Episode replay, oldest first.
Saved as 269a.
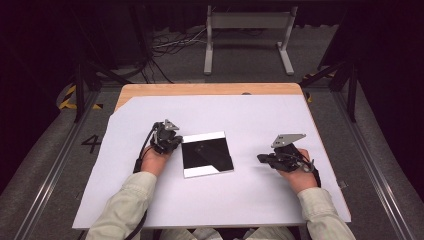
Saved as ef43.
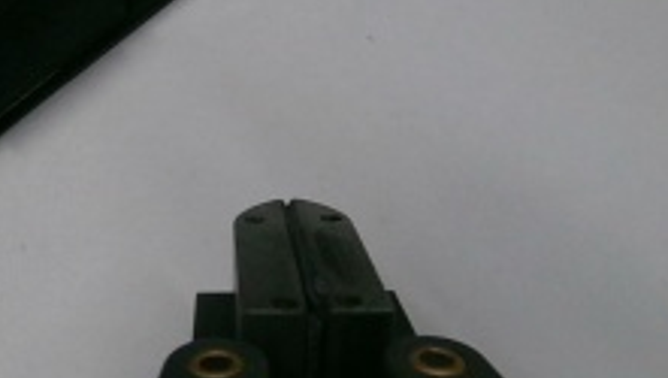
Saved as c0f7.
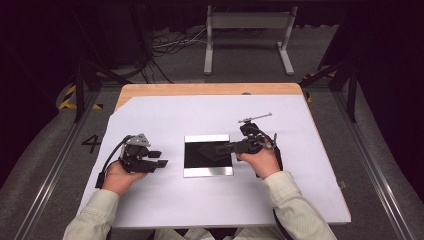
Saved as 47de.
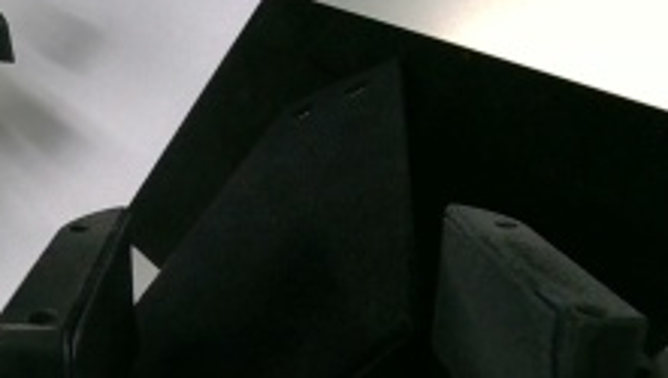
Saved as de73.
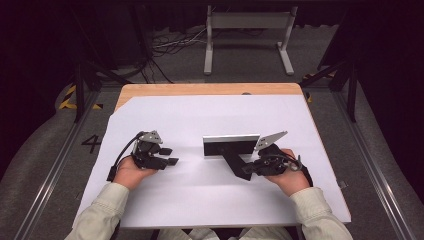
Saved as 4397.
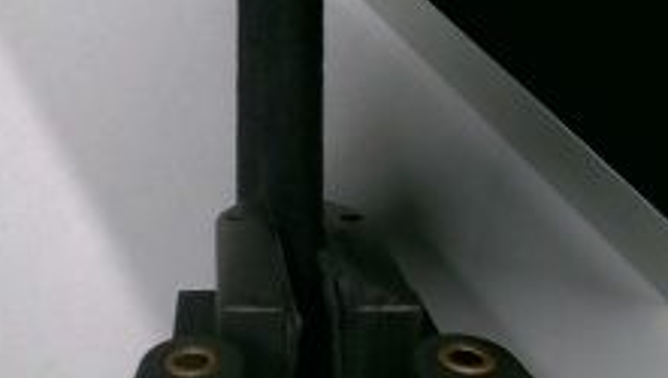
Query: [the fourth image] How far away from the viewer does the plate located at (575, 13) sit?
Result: 0.178 m.
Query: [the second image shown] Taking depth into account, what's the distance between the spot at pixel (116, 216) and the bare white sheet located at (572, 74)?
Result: 0.117 m.
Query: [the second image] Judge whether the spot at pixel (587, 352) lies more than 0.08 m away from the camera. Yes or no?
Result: Yes.
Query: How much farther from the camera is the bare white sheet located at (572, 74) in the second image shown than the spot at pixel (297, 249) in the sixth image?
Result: 0.076 m.
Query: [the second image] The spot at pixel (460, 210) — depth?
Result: 0.153 m.
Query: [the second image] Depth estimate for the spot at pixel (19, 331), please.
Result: 0.130 m.
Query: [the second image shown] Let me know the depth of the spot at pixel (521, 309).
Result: 0.142 m.
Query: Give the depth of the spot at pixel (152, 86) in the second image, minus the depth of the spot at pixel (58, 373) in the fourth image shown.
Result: 0.098 m.
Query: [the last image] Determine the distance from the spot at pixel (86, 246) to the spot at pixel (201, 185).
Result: 0.033 m.
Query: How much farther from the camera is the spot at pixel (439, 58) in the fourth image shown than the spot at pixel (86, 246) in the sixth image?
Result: 0.030 m.
